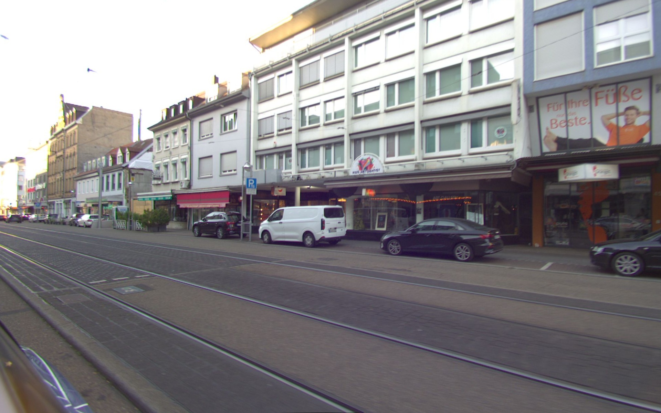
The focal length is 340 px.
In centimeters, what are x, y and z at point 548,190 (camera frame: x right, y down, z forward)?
(1000, -65, 1536)

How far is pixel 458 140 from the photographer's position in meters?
16.3

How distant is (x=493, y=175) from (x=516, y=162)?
98 centimetres

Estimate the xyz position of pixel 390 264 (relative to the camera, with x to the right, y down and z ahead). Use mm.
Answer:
(2037, 1804, 10803)

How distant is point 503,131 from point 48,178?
3392 inches

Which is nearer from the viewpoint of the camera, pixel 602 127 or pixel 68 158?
pixel 602 127

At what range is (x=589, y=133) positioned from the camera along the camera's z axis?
1381 cm

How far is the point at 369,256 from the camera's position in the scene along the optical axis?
13.0m

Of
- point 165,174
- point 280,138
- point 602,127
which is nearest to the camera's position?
point 602,127

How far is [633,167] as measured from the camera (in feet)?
43.3

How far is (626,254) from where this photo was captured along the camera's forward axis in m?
8.86

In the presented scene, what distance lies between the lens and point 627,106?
12830 millimetres

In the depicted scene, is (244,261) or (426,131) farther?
(426,131)

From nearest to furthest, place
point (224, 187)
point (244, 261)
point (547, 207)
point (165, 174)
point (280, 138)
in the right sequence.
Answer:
point (244, 261)
point (547, 207)
point (280, 138)
point (224, 187)
point (165, 174)

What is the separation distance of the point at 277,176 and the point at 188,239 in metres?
6.99

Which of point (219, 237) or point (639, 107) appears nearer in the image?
point (639, 107)

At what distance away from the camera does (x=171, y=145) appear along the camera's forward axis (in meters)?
34.7

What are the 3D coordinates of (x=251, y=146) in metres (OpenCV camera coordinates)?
(-5.58, -4.32, 26.05)

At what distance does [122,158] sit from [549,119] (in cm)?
4884

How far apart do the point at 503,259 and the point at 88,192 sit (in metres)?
59.2

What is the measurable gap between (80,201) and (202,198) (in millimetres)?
40880

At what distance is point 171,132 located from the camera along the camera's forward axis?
34713 millimetres

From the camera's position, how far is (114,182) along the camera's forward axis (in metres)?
46.2
